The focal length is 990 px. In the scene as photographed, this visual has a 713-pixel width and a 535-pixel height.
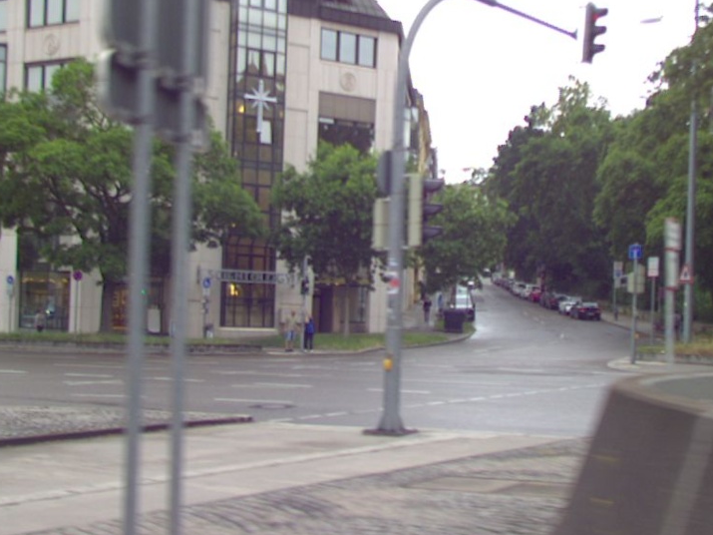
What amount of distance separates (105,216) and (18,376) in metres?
16.9

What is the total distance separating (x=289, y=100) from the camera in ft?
181

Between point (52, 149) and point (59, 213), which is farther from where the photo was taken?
point (59, 213)

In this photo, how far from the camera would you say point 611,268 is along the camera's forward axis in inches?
2896

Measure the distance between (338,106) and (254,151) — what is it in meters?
5.40

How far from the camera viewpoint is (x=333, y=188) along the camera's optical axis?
151 ft

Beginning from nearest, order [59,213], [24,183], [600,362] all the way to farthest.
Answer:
[600,362] → [24,183] → [59,213]

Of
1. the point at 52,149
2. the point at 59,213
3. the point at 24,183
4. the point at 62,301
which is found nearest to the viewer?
the point at 52,149

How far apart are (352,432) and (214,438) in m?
1.80

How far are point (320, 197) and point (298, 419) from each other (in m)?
31.2

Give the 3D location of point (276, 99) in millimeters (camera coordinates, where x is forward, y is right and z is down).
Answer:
(53749, -4321, -8745)

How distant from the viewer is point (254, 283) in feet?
183

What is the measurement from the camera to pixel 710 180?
51.1m

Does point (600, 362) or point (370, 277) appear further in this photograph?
point (370, 277)

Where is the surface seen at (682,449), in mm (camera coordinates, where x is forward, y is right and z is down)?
(10344, 3375, 1839)

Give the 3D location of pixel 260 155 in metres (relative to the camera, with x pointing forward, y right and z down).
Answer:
(56.04, -5.40, -6.13)

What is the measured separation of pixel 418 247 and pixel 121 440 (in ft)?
14.6

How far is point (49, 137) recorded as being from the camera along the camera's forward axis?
40394mm

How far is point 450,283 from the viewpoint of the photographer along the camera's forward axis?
205 ft

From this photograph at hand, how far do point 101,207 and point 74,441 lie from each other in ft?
109

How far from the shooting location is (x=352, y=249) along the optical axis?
4695cm

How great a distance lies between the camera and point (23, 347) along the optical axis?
40281 millimetres

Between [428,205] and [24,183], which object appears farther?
[24,183]
